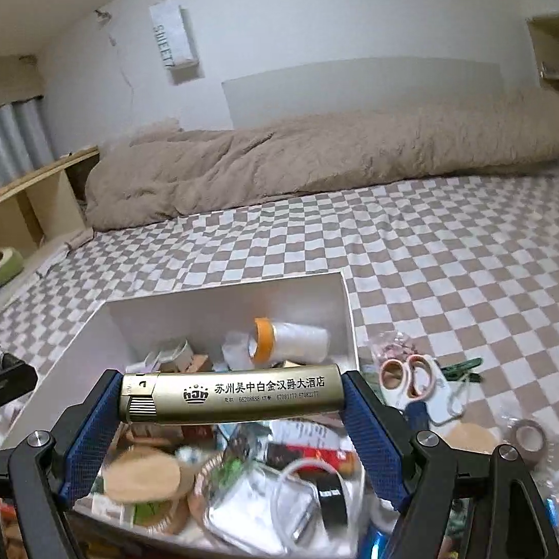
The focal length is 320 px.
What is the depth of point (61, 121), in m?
1.20
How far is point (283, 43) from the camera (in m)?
0.88
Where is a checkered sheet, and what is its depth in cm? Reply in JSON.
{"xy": [464, 286], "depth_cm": 38.5}
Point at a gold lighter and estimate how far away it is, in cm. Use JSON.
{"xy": [302, 389], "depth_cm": 10.5}
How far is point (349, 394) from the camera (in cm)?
10.0
